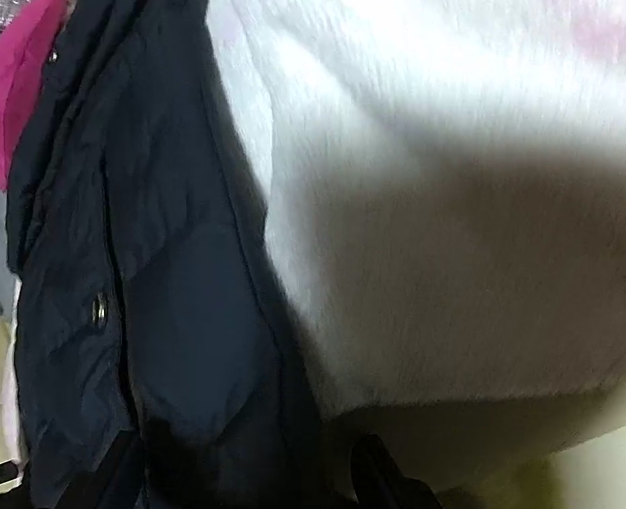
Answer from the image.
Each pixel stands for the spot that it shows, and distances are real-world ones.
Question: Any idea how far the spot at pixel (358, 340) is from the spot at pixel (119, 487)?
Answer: 7.0 centimeters

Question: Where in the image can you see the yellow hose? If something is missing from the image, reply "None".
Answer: None

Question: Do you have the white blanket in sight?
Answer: yep

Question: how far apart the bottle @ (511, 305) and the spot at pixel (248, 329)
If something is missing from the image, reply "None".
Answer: None

